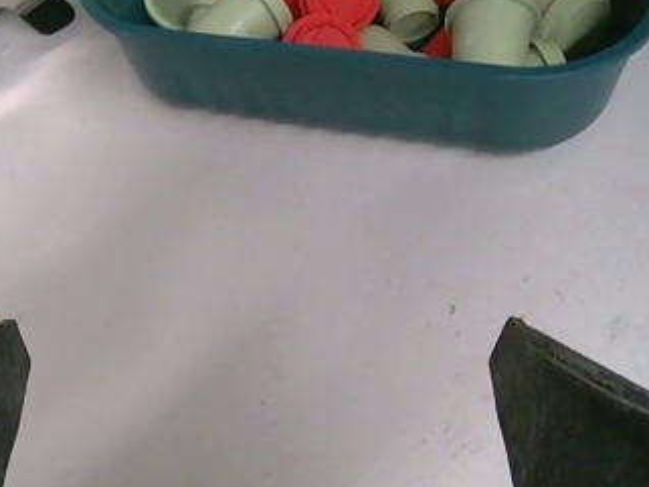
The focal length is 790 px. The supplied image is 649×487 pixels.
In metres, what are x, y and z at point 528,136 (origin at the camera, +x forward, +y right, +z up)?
(0.335, 0.081, 0.043)

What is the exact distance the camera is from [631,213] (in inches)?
12.98

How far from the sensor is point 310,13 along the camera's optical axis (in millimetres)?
351

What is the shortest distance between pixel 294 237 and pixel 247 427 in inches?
3.33

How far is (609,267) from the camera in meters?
0.318

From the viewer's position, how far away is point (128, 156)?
1.218 ft

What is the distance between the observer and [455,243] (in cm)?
33.0

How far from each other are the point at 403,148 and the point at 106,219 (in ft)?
0.450

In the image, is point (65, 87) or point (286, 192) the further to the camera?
point (65, 87)

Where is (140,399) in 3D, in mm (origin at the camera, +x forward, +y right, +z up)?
(307, -73, -62)

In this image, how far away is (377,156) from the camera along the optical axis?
0.356 metres

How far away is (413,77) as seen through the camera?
12.10 inches

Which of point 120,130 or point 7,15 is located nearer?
point 120,130

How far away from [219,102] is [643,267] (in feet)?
0.621

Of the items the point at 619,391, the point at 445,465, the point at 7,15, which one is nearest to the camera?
the point at 619,391

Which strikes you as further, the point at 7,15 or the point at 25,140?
the point at 7,15

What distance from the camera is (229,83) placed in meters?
0.344

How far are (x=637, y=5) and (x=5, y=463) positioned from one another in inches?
11.31

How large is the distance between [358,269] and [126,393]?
0.349 ft

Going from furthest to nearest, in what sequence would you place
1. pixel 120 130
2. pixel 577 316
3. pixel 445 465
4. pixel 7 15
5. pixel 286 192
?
pixel 7 15 → pixel 120 130 → pixel 286 192 → pixel 577 316 → pixel 445 465

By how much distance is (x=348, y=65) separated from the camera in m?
0.310

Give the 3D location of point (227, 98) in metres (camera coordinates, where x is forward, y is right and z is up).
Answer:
(0.359, -0.045, 0.066)

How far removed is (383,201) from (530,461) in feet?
0.727
